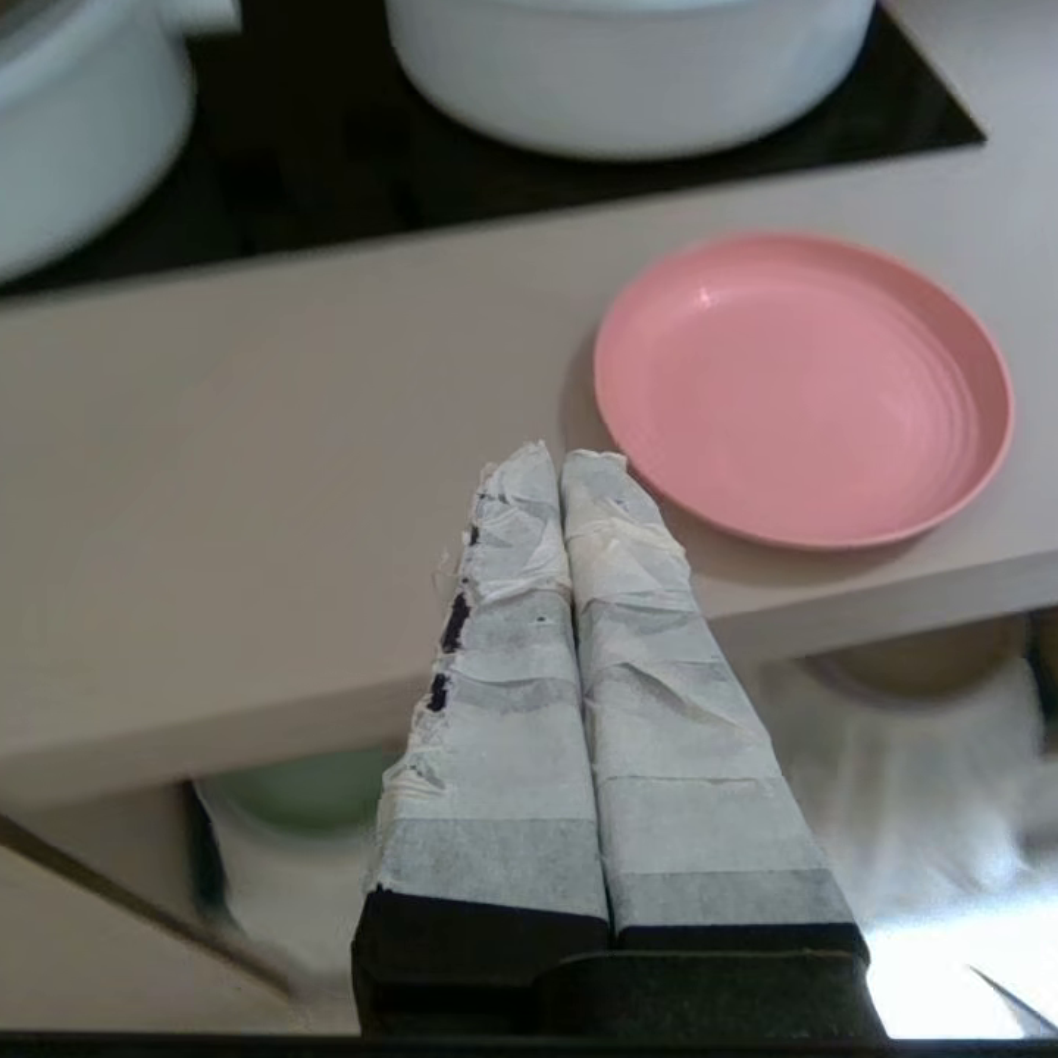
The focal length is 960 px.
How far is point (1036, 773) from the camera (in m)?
0.853
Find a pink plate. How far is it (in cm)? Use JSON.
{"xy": [800, 372], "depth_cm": 45.9}
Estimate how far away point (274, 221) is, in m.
0.539
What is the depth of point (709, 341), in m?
0.475
